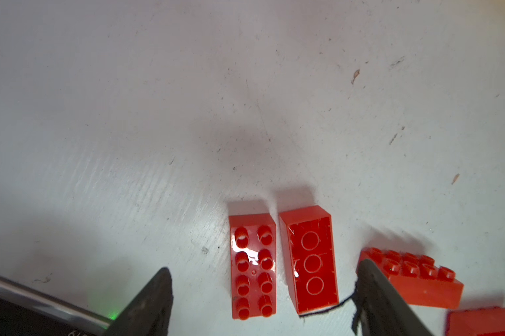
the studs-up red brick at (x=253, y=263) fingertip range	6.0 cm
the studs-down red brick at (x=309, y=260) left or right of hand	right
depth to the studs-down red brick at (x=309, y=260)	15.4 cm
